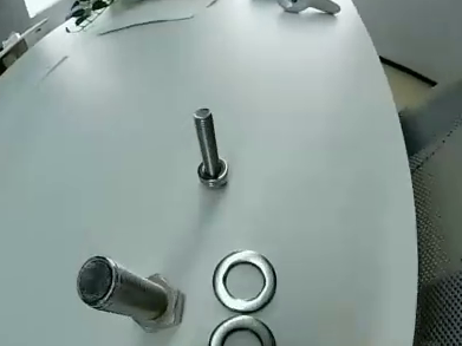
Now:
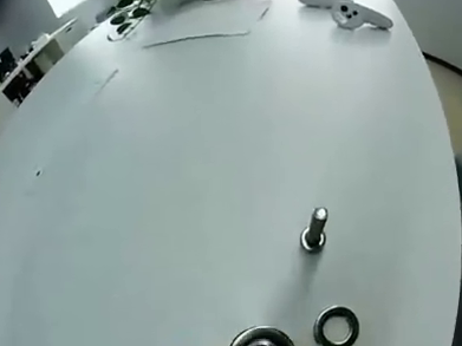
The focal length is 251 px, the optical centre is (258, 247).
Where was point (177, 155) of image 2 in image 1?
[100, 116]
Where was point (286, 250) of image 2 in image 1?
[187, 192]
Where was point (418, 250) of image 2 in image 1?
[355, 193]
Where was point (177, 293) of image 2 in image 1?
[72, 245]
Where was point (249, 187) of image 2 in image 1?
[159, 135]
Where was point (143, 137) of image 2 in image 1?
[75, 106]
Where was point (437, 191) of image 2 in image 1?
[377, 139]
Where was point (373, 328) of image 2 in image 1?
[299, 284]
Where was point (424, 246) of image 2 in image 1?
[363, 189]
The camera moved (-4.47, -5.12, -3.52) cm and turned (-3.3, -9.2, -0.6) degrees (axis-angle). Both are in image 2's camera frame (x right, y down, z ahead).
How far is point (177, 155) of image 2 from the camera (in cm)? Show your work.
Match in image 1: (100, 116)
Lens distortion: too large to triangulate
Depth by eye ≈ 24.8 cm
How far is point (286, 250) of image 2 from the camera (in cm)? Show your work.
Match in image 1: (187, 192)
Lens distortion: small
Without the rotation = (187, 192) rotated by (3.3, 9.2, 0.6) degrees = (229, 178)
Parallax in y = 178 - 250 = -72 px
Pixels from centre = 178 - 247 = -69 px
Depth = (focal length * move down - pixels from centre * move ahead) / parallax = (251 * (-5.12) - (-69) * (-3.52)) / (-72) = (-1285.12 - 242.88) / (-72) = -1528 / (-72) = 21.2 cm
